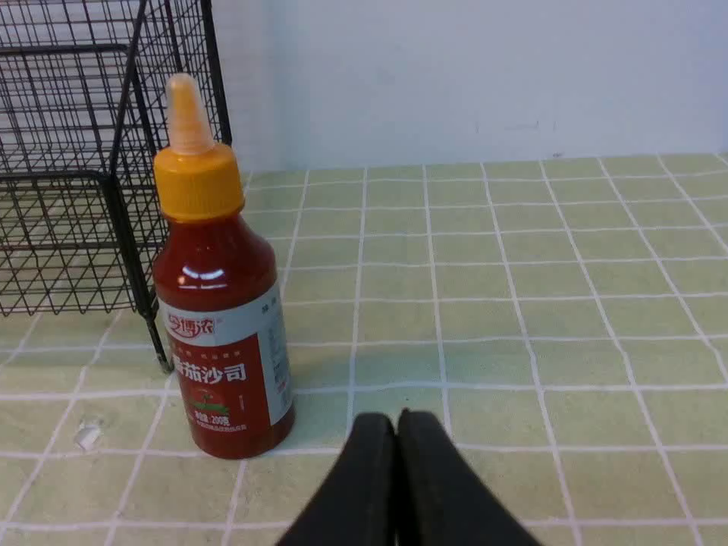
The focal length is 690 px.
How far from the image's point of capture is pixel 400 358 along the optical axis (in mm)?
389

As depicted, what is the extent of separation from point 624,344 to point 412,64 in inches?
11.34

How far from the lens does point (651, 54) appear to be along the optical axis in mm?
548

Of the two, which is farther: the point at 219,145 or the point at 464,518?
the point at 219,145

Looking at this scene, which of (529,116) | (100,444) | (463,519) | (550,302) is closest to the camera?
(463,519)

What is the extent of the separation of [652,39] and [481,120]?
0.469 ft

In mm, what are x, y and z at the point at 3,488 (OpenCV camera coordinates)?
(-170, 102, 327)

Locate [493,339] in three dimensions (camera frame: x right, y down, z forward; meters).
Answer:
(0.075, 0.039, 0.399)

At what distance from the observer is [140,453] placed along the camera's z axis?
34.1 centimetres

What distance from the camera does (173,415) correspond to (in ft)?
1.185

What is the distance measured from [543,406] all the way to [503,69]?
31.0 cm

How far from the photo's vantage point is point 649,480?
31.0 cm

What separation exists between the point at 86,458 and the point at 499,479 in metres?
0.200

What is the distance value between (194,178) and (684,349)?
0.922 feet

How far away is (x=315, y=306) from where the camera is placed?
0.437 meters

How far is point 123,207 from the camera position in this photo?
347 millimetres

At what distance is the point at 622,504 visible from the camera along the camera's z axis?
0.986 ft

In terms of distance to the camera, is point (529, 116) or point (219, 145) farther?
point (529, 116)

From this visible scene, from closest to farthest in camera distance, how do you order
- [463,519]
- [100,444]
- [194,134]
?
[463,519] < [194,134] < [100,444]

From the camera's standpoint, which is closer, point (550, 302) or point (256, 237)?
point (256, 237)

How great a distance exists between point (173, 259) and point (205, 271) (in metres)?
0.015

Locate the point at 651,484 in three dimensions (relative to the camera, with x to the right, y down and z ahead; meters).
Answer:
(0.130, 0.096, 0.308)

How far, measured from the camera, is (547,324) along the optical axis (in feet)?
1.336
